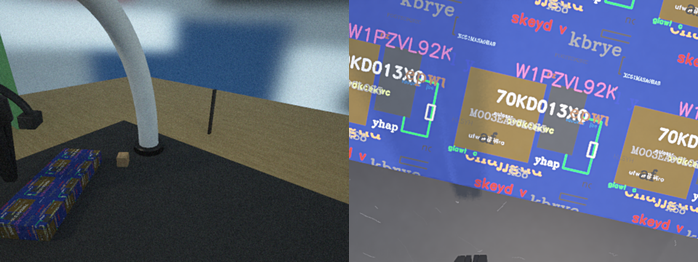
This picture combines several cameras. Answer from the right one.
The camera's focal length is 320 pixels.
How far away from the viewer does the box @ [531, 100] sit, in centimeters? 12.4 centimeters
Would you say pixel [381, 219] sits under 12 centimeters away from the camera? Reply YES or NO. NO
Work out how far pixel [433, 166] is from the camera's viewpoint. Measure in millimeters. 125 millimeters
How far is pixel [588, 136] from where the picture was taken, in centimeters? 12.7 centimeters
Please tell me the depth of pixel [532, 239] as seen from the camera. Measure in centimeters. 16.7 centimeters
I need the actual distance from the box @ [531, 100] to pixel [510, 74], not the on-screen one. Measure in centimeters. 1.3 centimeters
